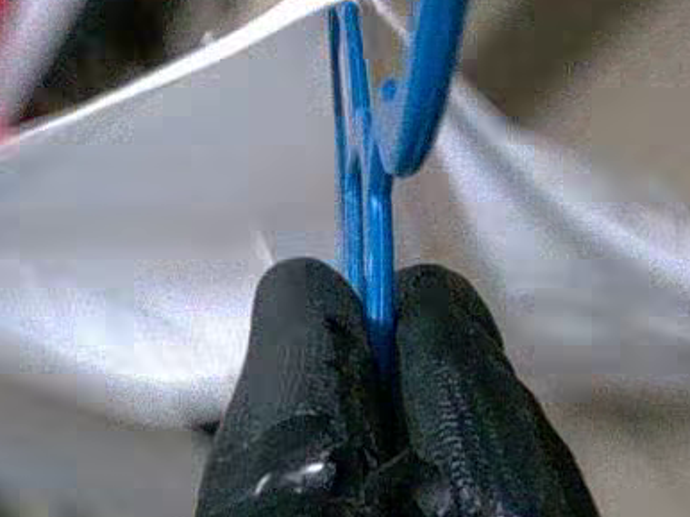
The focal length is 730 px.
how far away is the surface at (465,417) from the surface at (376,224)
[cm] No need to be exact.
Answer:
My estimate is 3 cm.
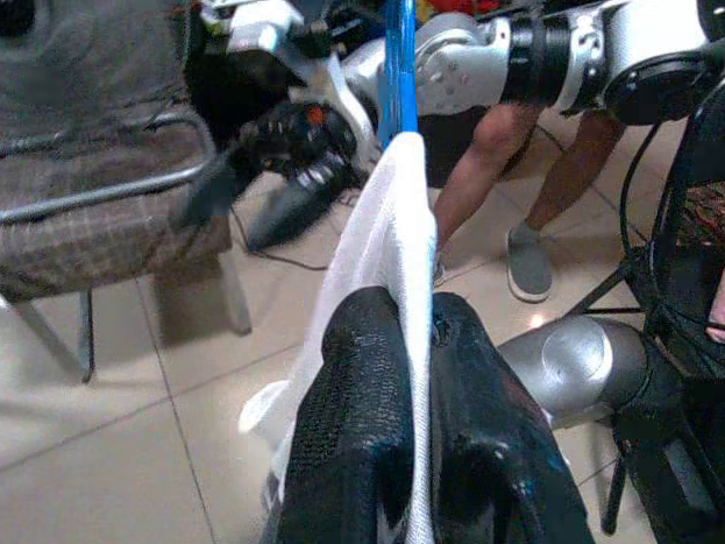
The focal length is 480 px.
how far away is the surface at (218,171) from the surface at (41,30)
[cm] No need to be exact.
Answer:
My estimate is 58 cm.
